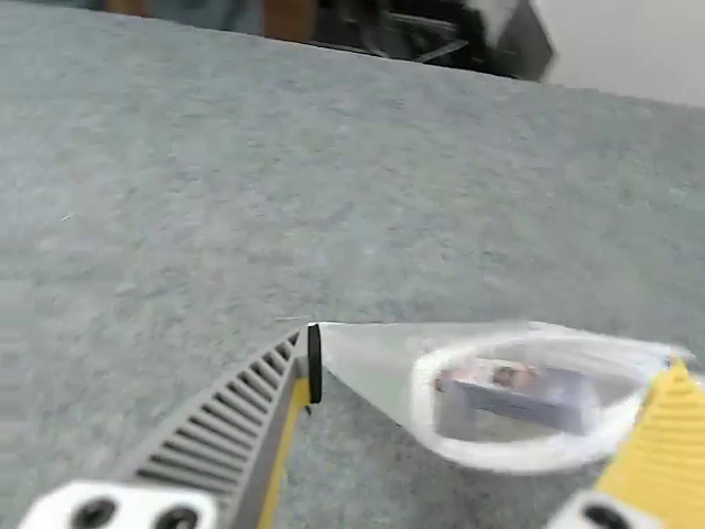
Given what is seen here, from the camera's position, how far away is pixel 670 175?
1.619 ft

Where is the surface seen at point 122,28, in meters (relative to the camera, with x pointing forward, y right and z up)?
(0.443, -0.192, 0.203)

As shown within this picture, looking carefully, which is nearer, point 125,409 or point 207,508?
point 207,508

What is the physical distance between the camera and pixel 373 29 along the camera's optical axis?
5.335ft

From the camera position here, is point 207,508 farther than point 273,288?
No

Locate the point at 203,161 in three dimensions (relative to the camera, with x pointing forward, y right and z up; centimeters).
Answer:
(39.2, -10.8, 7.6)

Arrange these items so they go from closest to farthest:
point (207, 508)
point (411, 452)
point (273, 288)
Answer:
point (207, 508) < point (411, 452) < point (273, 288)

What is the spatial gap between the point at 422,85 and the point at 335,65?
86 mm

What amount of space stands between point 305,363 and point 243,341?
22.5cm

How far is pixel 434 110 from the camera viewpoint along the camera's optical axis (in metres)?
0.471

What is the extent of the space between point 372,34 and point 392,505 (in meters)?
1.574

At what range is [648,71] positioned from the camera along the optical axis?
91.4 centimetres

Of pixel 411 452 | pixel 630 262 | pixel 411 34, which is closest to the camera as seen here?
pixel 411 452

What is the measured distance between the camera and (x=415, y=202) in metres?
0.415

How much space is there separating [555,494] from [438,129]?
1.005 ft

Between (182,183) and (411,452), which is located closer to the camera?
(411,452)

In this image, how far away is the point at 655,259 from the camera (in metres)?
0.437

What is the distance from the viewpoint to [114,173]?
37.0 cm

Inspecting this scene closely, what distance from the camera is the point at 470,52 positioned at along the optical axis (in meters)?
1.608

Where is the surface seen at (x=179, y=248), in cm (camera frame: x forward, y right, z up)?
(35.3, -11.4, 0.8)

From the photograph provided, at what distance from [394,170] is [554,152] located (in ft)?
0.542

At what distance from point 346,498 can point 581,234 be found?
293 mm

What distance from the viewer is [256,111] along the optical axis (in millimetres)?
427
